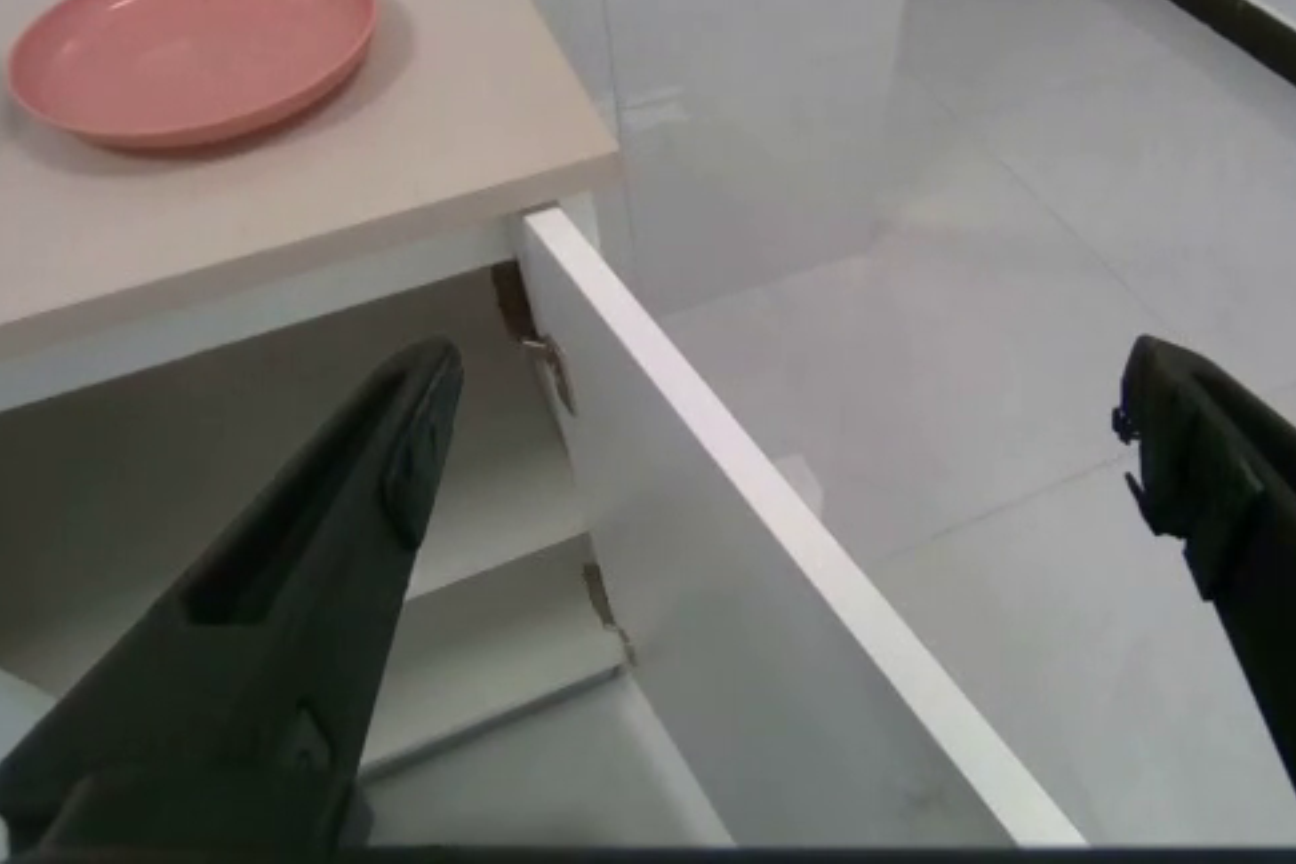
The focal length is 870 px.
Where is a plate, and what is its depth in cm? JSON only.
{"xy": [188, 44], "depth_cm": 43.6}
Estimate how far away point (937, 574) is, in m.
1.046
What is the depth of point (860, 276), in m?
1.322
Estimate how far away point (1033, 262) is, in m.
1.337
